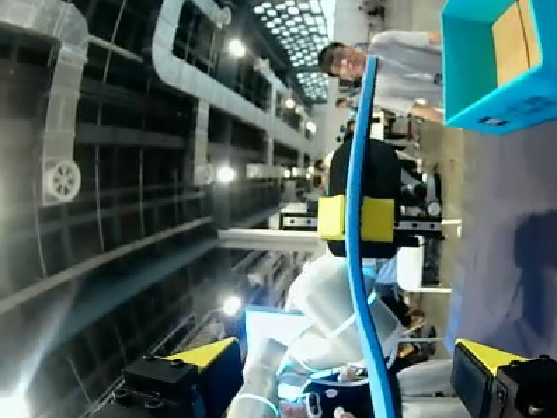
camera distance point [111, 157] minus point [333, 49]: 2.76 meters
lens-to-point [421, 6] distance: 3.34 meters
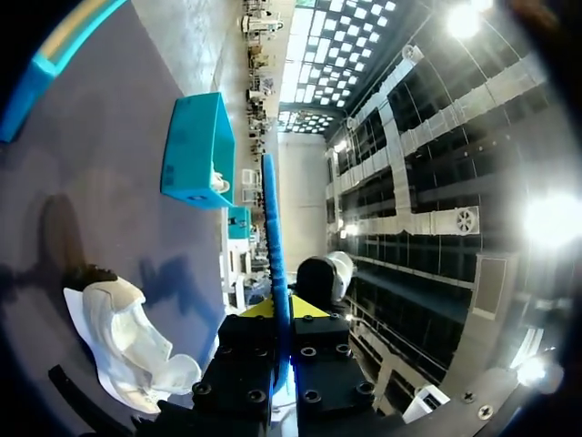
camera distance point [276, 64] minus point [425, 238]: 0.98 meters
lens-to-point [414, 218] distance: 4.44 meters
